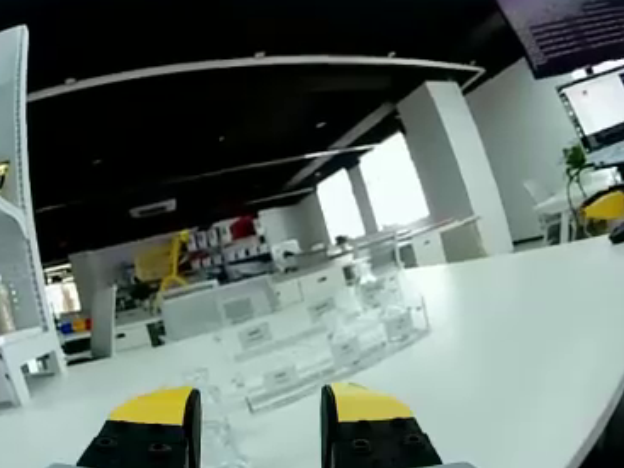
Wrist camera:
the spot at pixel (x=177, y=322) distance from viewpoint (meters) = 1.23
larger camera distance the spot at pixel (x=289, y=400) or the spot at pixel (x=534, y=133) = spot at pixel (x=534, y=133)
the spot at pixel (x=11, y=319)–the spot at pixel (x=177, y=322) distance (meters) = 0.61
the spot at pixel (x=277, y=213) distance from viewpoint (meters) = 5.98
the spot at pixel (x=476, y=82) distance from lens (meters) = 4.92
